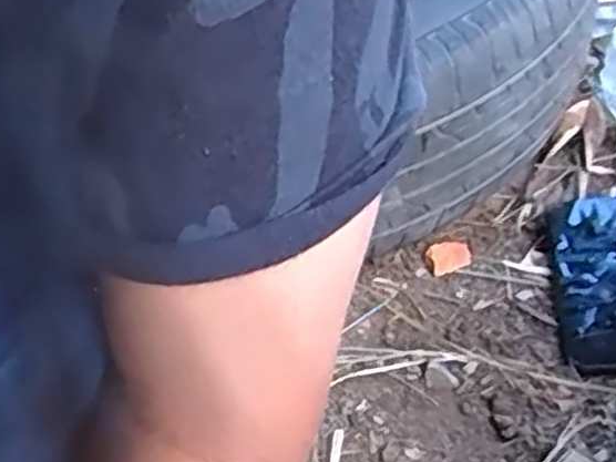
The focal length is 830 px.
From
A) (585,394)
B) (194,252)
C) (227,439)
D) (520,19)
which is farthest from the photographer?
(520,19)

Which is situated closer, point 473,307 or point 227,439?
point 227,439

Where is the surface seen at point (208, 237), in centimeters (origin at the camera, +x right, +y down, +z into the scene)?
(-2.2, 0.2, 18.2)

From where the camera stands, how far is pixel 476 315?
0.618 meters

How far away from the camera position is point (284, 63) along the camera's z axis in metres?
0.169

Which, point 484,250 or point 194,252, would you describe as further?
point 484,250

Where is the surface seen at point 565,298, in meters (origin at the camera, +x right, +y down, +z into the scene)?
(0.183, 0.049, 0.619)

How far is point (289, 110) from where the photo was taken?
0.573 feet

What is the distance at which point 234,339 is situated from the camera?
7.91 inches

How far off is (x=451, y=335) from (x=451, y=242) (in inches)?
3.63

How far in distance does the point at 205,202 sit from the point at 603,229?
53.4 cm

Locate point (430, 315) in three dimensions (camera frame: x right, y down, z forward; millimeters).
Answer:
(88, 62, 619)

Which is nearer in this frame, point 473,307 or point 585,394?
point 585,394

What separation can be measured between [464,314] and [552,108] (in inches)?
7.42

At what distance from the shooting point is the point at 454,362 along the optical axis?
1.894ft

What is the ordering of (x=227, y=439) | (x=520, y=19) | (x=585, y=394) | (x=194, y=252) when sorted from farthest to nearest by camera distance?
(x=520, y=19) > (x=585, y=394) > (x=227, y=439) > (x=194, y=252)

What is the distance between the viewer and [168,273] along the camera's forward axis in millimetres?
186

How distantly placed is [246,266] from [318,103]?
0.039 m

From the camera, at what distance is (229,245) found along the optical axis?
0.184m

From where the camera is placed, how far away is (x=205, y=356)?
0.665ft

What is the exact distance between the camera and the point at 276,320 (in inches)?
8.06

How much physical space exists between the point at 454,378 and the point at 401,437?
0.059m

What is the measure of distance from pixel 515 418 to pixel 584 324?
0.321ft
